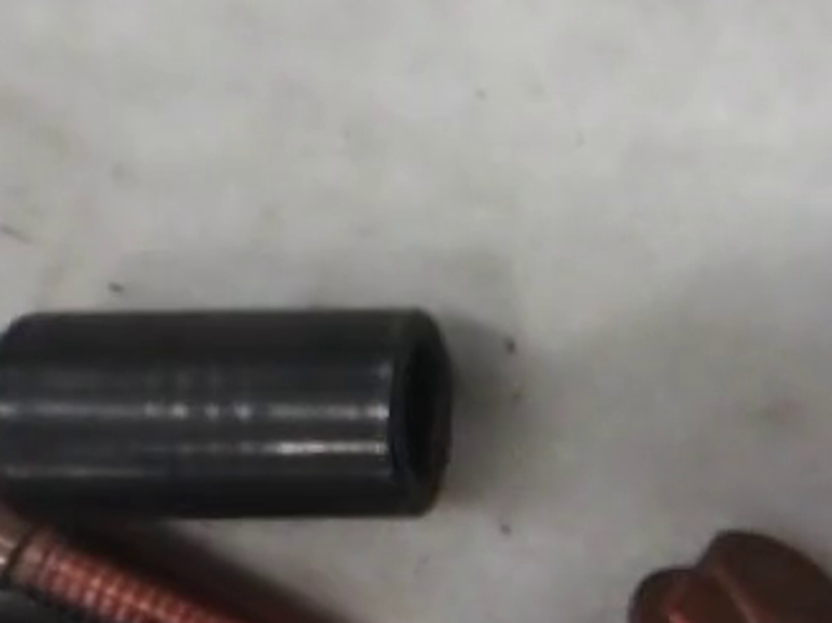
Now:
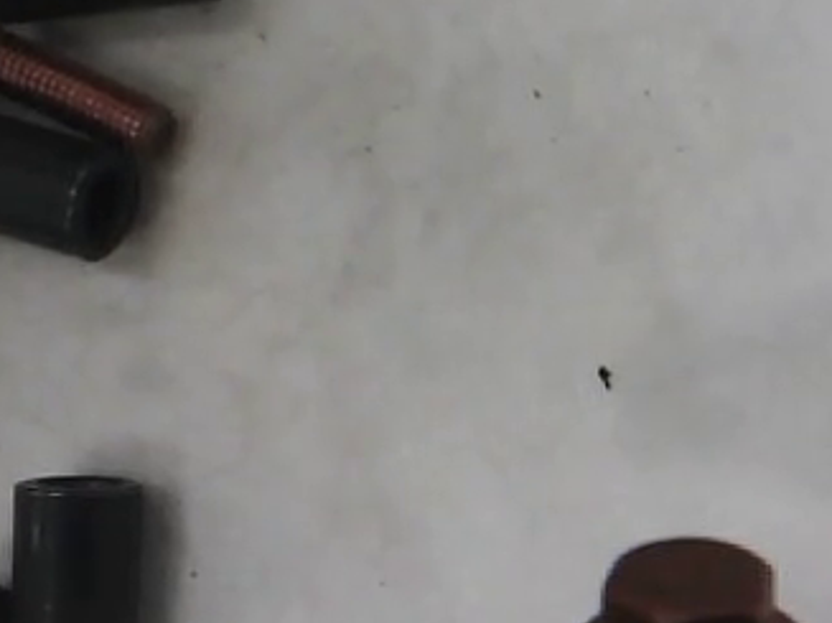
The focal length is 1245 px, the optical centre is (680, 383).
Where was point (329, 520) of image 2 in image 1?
out of view
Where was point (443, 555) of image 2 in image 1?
out of view
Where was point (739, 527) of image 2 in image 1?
out of view
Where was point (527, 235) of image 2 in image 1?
out of view
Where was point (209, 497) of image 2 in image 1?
out of view
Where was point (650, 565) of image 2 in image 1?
on the gripper
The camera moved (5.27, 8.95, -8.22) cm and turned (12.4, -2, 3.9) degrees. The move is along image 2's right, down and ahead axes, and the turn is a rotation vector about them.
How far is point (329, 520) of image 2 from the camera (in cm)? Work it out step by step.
Same point in image 1: out of view, so can't triangulate
Estimated depth ≈ 19.5 cm
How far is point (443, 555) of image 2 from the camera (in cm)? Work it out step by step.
Same point in image 1: out of view, so can't triangulate
Estimated depth ≈ 19.4 cm
